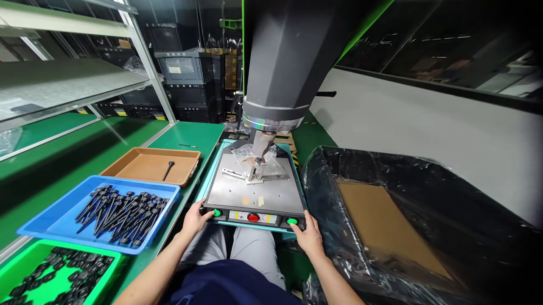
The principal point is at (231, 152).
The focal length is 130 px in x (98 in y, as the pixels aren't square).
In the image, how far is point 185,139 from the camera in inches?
35.47

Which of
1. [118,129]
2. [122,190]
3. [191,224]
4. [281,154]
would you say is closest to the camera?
[191,224]

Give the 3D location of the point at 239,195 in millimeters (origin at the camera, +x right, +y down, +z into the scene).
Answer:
(34, 233, 545)

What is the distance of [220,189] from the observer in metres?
0.565

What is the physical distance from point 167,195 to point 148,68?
898 millimetres

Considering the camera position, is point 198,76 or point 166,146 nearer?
point 166,146

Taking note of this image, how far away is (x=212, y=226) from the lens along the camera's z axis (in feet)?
2.135

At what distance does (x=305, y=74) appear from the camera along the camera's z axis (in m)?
0.197

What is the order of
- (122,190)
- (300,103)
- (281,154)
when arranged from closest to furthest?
(300,103)
(122,190)
(281,154)

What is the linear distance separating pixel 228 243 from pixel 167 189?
475mm

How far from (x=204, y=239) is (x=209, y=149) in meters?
0.555

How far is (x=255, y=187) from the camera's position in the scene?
1.902ft

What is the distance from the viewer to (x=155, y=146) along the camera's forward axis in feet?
2.707

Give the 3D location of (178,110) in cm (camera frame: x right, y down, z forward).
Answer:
(-60.4, -63.4, 149.3)

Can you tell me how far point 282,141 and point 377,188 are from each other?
1.084 m

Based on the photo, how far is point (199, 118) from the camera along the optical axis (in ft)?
5.167

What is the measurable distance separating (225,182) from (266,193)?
18.5 cm

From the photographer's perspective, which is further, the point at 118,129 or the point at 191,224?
the point at 118,129

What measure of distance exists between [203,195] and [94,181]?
446mm

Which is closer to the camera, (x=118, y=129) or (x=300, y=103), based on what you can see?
(x=300, y=103)

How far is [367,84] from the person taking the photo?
5.318 ft

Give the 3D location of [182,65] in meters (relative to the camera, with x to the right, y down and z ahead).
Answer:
(-0.417, -0.985, 1.125)

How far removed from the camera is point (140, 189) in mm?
556
